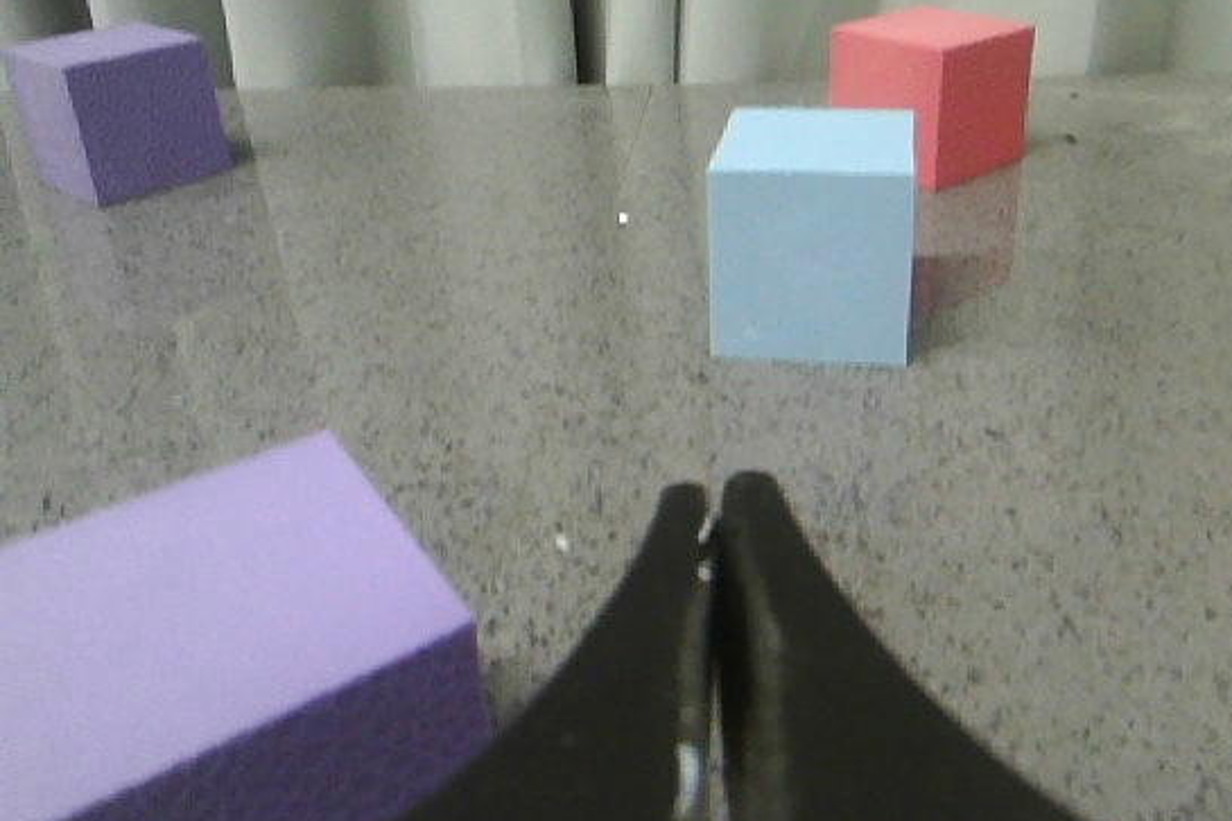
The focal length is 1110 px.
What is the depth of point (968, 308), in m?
0.365
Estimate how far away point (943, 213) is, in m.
0.440
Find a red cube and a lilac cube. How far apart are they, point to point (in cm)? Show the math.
Red cube: at (932, 93), depth ≈ 45.0 cm
Lilac cube: at (215, 647), depth ≈ 15.0 cm
Gap across the image ≈ 19.4 cm
Depth gap = 45.0 − 15.0 = 30.0 cm
Total distance = √(gap across the image² + depth gap²) = √(19.4² + 30.0²) = 35.7 cm
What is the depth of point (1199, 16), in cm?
64.0
